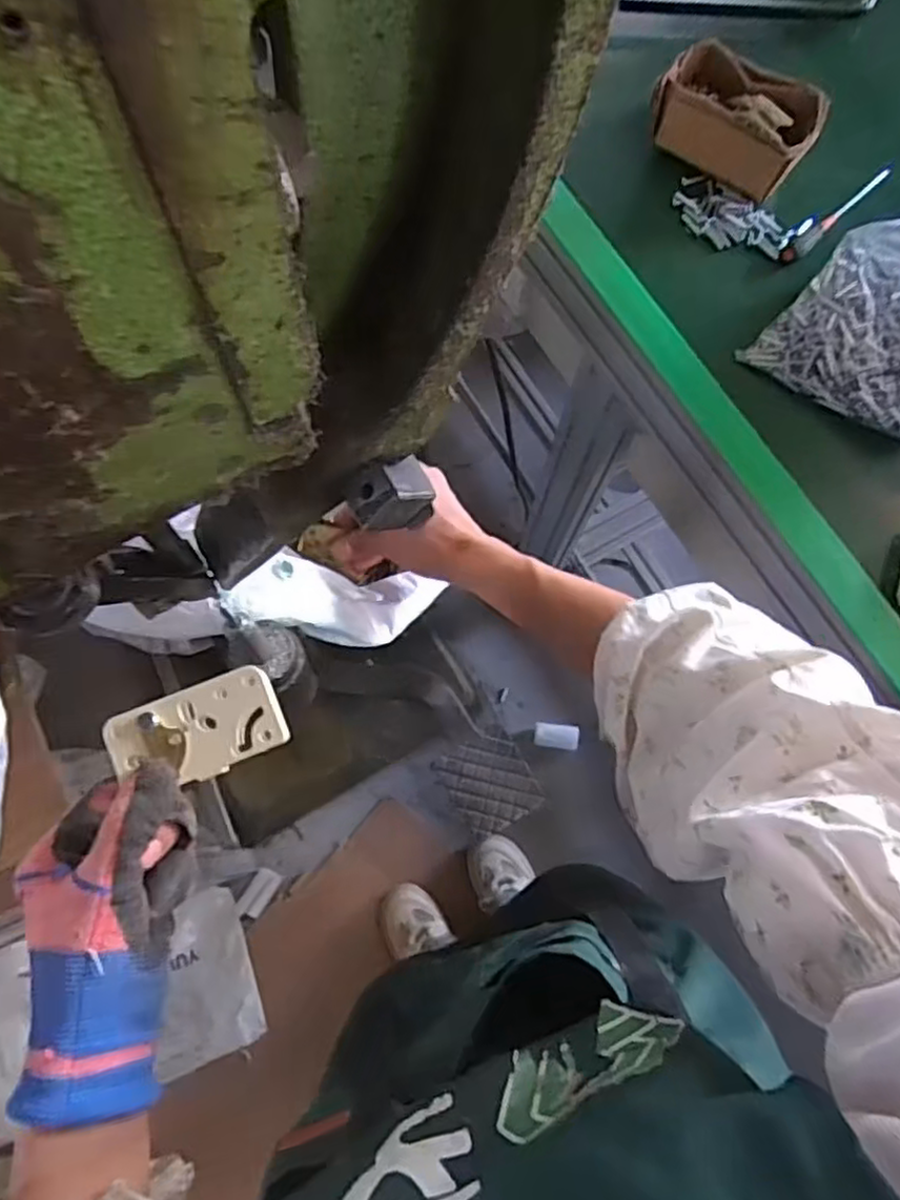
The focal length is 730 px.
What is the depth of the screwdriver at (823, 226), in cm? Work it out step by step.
Edge pixels: (782, 264), (887, 166)
Physical span across the line of sight ≈ 14.4 cm
Apparent span = √((887 - 782)² + (264 - 166)²) = 144 px
Depth = focal length · physical span / apparent span = 730 · 14.4 / 144 = 73.0 cm
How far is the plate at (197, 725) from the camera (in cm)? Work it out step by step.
Edge pixels: (111, 766), (279, 702)
Physical span across the line of sight ≈ 8.6 cm
Apparent span = √((279 - 111)² + (766 - 702)²) = 180 px
Depth = focal length · physical span / apparent span = 730 · 8.6 / 180 = 34.9 cm
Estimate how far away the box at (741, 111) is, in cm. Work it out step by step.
Edge pixels: (659, 81), (807, 154)
Physical span across the line of sight ≈ 16.5 cm
Apparent span = √((807 - 659)² + (154 - 81)²) = 165 px
Depth = focal length · physical span / apparent span = 730 · 16.5 / 165 = 73.0 cm
